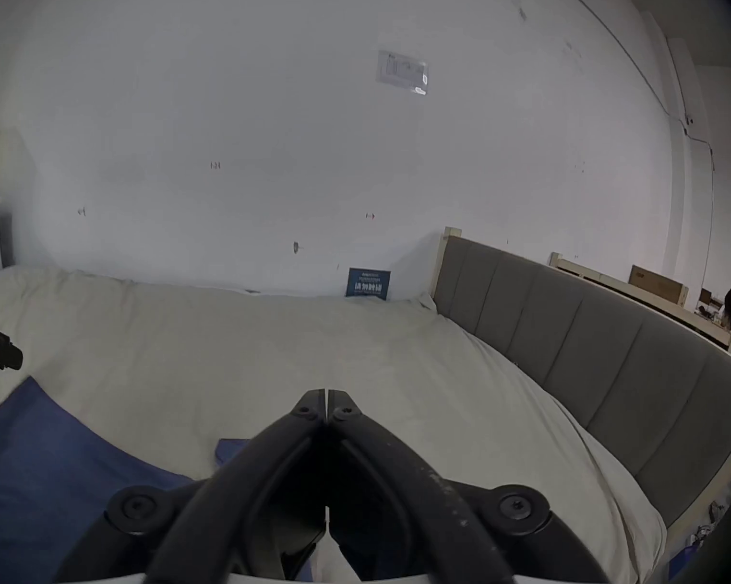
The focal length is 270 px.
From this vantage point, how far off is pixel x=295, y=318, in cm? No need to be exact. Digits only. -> 80
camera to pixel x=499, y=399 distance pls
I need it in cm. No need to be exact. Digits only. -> 53
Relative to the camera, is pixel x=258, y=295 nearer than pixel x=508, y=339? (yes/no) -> no
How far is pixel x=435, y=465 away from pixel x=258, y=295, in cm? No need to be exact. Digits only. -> 79
